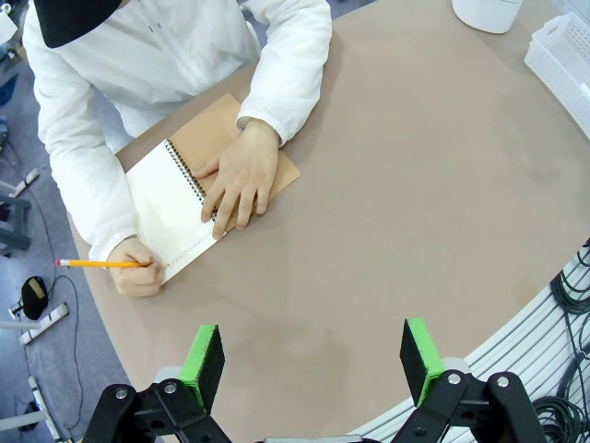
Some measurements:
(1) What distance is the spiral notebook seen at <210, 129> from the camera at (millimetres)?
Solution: 534
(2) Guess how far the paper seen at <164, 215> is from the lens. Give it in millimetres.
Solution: 510
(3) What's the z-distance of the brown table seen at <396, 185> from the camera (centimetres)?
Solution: 47.0
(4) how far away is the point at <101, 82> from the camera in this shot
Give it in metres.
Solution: 0.485
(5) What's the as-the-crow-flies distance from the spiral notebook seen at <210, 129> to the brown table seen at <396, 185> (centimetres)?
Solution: 31.4
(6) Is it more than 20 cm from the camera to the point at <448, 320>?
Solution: Yes
